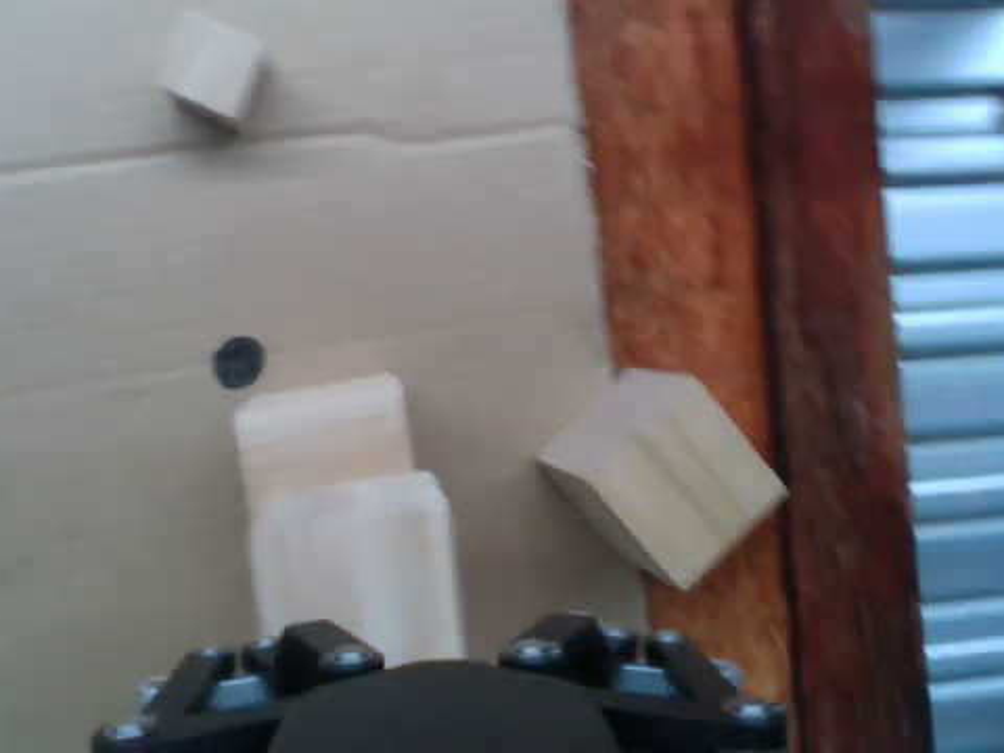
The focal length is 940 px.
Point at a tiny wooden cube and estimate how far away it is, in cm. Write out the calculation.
Position in the image: (668, 480)
Opposite edges: (599, 402), (732, 547)
Apparent size = √((732 − 599)² + (547 − 402)²) = 197 px
True size ≈ 7.8 cm
Distance from the camera = focal length × true size / apparent size = 940 × 7.8 / 197 = 37.2 cm
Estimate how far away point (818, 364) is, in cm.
42.8
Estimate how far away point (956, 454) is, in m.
0.441
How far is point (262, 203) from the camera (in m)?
0.387
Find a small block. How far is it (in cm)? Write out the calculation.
Position in the image: (212, 72)
Opposite edges: (170, 52), (255, 87)
Apparent size = √((255 − 170)² + (87 − 52)²) = 92 px
True size ≈ 3.3 cm
Distance from the camera = focal length × true size / apparent size = 940 × 3.3 / 92 = 33.7 cm
